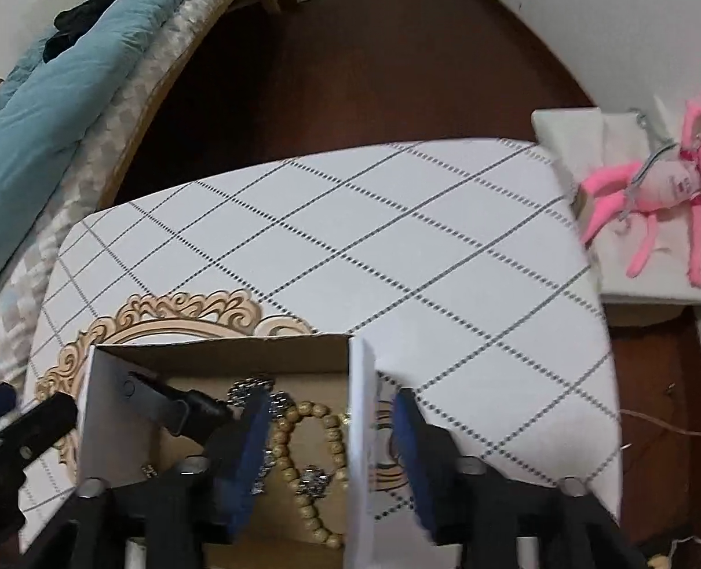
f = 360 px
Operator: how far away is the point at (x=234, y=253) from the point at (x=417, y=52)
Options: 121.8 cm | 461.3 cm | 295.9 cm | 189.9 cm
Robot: 121.8 cm
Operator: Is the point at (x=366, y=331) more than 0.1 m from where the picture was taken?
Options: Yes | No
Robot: Yes
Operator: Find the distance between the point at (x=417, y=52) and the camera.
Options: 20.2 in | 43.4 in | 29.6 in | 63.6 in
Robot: 43.4 in
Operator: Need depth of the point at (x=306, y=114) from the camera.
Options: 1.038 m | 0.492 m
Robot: 1.038 m
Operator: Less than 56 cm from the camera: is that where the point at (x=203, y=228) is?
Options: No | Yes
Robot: Yes
